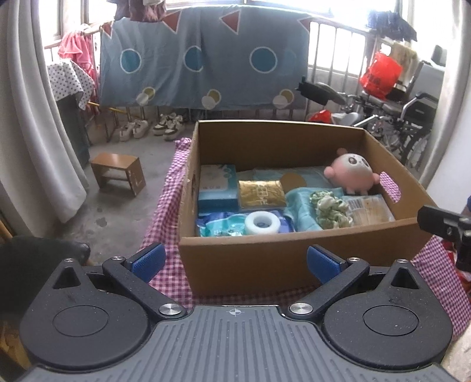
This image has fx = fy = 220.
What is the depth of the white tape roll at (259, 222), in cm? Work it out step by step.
Real span ≈ 4.8 cm
Edges: (245, 222), (280, 222)
Span in pixels = 280 - 245 = 35 px
Depth = focal length · real span / span in pixels = 220 · 4.8 / 35 = 30.2 cm
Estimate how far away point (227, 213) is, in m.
0.330
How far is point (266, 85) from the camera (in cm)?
158.3
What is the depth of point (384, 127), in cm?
100.1
